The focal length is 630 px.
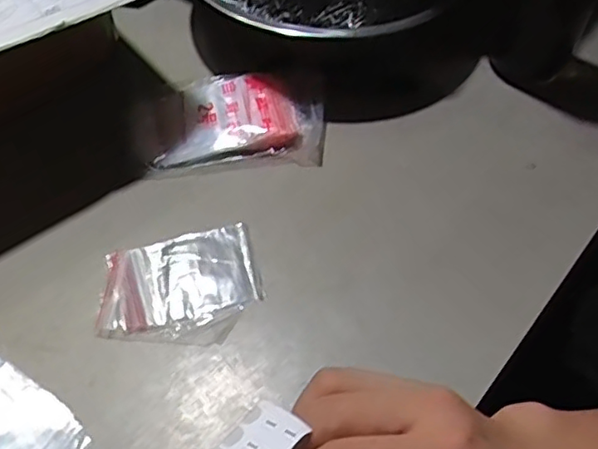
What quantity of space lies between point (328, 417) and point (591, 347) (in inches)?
27.24

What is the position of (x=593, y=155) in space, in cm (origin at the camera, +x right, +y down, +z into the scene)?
(24.3, -5.7, 51.7)

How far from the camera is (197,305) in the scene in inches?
15.93

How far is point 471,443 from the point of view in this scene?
0.815 feet

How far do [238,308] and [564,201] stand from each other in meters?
0.303

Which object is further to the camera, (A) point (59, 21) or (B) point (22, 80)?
(B) point (22, 80)

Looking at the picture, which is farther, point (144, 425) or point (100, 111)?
point (100, 111)

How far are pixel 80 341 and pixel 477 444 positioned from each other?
0.250m

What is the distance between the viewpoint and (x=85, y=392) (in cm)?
37.1

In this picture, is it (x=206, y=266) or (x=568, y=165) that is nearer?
(x=206, y=266)

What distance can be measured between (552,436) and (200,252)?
0.243 metres

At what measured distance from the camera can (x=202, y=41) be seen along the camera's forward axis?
1.909ft

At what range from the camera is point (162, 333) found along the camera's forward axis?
394mm

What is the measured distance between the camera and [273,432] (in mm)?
256

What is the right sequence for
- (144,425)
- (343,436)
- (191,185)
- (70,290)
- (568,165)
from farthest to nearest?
(568,165) > (191,185) > (70,290) > (144,425) > (343,436)

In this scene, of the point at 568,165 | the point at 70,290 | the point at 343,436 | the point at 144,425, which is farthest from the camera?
the point at 568,165

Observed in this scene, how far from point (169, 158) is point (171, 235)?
0.070 m

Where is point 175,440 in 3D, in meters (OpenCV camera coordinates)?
(-0.070, 0.123, 0.357)

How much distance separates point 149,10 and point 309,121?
21.4cm

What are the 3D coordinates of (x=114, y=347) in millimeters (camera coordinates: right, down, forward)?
(-114, 76, 387)

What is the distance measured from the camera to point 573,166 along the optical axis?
52.2cm

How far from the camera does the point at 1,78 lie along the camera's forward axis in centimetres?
46.5

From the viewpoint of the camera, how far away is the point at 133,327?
39.4 cm
